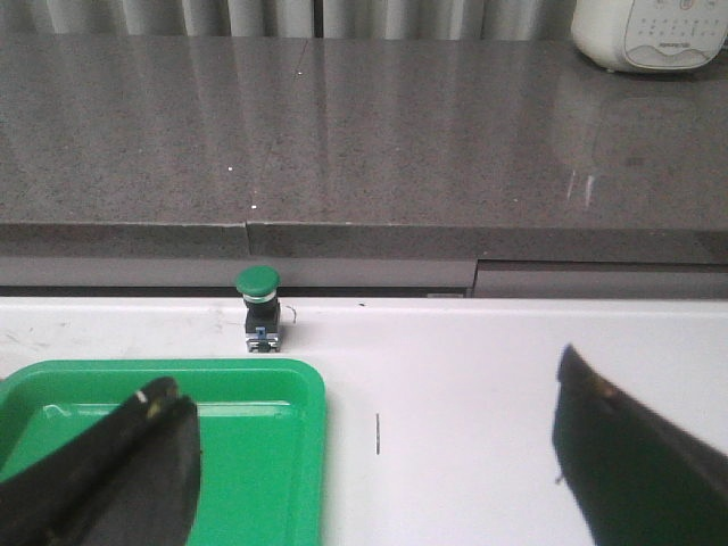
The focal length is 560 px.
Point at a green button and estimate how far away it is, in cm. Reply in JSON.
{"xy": [256, 281], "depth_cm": 48.9}
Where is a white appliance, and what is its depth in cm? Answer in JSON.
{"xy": [626, 34], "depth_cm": 81.9}
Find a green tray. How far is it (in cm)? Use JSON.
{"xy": [262, 404], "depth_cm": 47.1}
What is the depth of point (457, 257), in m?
0.548
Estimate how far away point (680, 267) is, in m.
0.568
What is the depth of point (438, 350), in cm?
52.4
